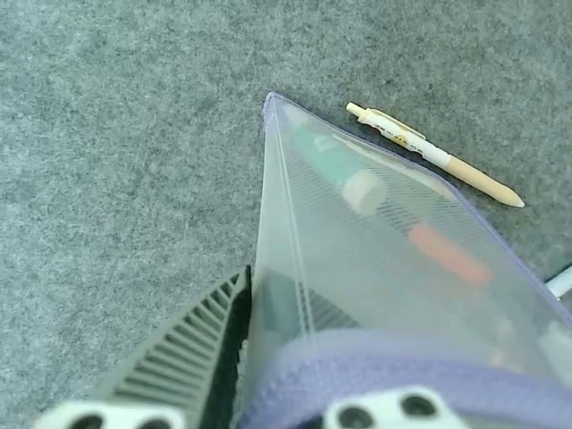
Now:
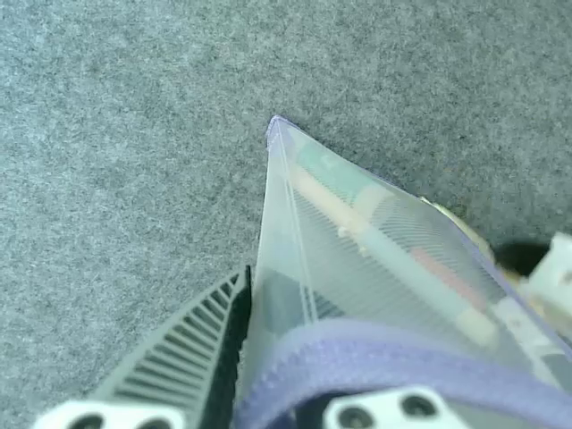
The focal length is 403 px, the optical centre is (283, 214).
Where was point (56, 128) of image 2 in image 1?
out of view
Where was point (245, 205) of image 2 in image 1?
[170, 193]
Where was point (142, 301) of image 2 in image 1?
[81, 310]
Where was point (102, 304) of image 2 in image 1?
[39, 320]
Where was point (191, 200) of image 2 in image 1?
[111, 197]
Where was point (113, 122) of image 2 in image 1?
[9, 129]
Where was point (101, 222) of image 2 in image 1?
[19, 236]
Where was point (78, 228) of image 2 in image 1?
out of view
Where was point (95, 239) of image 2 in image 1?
[17, 255]
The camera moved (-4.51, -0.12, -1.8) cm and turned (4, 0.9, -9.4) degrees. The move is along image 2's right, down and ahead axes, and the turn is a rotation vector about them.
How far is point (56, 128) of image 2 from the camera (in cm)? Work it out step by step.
Match in image 1: out of view, so can't triangulate
Estimated depth ≈ 24.1 cm
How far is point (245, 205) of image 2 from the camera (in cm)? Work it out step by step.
Match in image 1: (170, 193)
Lens distortion: small
Without the rotation = (170, 193) rotated by (-4, -0.9, 9.4) degrees = (166, 202)
Shift in x = 166 − 245 = -79 px
Pixels from centre = 166 − 283 = -117 px
Depth = (focal length × move right − pixels from centre × move ahead) ÷ shift = (403 × (-4.51) − (-117) × (-1.8)) ÷ (-79) = (-1817.53 − 210.6) ÷ (-79) = -2028.13 ÷ (-79) = 25.7 cm
